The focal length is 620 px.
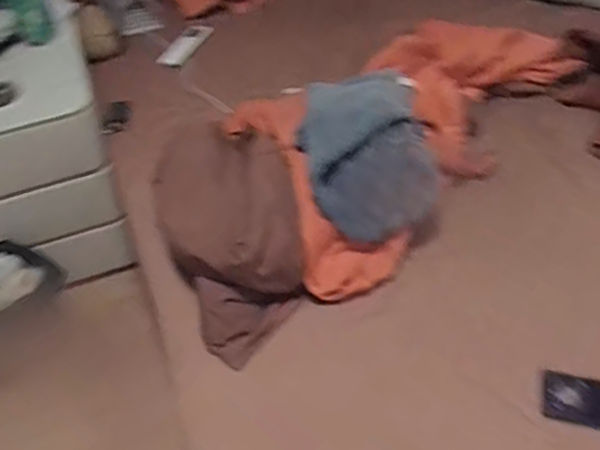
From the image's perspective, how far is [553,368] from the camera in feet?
3.17

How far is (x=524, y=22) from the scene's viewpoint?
1675mm

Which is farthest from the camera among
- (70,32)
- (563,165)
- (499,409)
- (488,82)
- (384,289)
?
(70,32)

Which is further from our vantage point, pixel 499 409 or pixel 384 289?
pixel 384 289

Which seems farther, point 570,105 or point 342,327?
point 570,105

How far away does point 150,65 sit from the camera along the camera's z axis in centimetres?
151.9

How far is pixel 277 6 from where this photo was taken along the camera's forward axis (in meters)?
1.66

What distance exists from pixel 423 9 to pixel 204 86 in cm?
65.7

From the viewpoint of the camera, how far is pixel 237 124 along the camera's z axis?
1.28m

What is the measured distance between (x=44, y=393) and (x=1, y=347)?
0.527 ft

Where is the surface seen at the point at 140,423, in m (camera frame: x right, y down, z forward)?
(-0.384, 0.478, 1.486)

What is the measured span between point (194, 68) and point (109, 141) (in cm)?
27.0

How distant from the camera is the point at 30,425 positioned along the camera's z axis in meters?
1.48

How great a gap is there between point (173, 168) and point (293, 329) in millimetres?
454

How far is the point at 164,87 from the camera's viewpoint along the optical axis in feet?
4.81

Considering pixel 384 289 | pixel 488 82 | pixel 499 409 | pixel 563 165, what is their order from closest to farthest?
1. pixel 499 409
2. pixel 384 289
3. pixel 563 165
4. pixel 488 82

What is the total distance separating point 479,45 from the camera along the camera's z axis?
1.41 m

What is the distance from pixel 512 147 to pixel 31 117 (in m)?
1.05

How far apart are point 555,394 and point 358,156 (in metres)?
0.47

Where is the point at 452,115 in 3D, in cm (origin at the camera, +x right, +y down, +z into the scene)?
(29.1, -20.9, 120.1)

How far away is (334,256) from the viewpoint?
3.425 feet

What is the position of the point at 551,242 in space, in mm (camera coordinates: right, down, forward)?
(428, 30, 1079)
